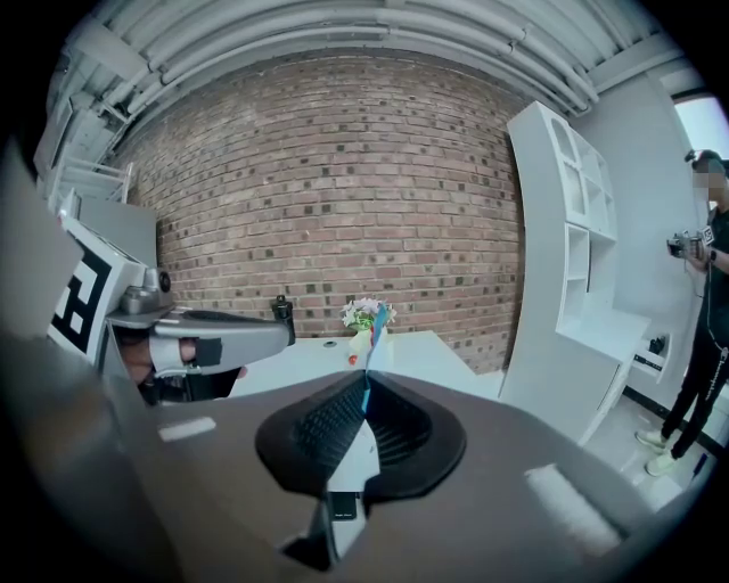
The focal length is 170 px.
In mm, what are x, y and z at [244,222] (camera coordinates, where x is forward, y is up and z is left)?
(673, 310, 571)

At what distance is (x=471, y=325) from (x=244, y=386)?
3.353 ft

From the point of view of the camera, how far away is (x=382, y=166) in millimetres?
669

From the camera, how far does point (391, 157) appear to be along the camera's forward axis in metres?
0.66

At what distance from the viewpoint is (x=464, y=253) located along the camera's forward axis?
759 millimetres

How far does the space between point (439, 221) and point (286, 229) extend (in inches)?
27.02

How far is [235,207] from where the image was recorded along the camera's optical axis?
65.6cm

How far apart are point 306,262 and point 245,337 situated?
67.1 cm

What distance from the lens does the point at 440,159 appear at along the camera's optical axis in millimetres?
672

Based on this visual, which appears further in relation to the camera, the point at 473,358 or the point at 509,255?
the point at 473,358

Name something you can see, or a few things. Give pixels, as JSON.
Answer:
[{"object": "packet", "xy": [374, 330]}]

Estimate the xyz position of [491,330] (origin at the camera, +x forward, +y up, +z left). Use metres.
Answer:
(0.846, -0.239, -0.710)

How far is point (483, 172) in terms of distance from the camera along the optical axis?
2.263ft

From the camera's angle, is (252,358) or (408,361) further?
(408,361)

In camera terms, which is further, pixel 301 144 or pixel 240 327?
pixel 301 144

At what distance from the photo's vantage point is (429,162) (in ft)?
2.21

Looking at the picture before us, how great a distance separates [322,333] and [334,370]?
0.29 meters

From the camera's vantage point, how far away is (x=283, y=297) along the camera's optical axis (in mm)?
676
